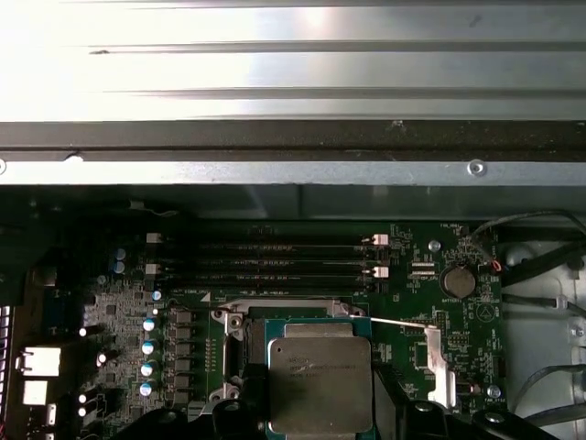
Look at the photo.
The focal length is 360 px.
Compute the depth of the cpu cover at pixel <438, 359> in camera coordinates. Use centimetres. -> Close to 19.0 cm.
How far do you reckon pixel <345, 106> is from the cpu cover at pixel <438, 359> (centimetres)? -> Roughly 19.4 cm.
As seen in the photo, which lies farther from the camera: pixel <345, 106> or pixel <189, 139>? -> That would be pixel <345, 106>.
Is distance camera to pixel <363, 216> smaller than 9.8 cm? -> No.
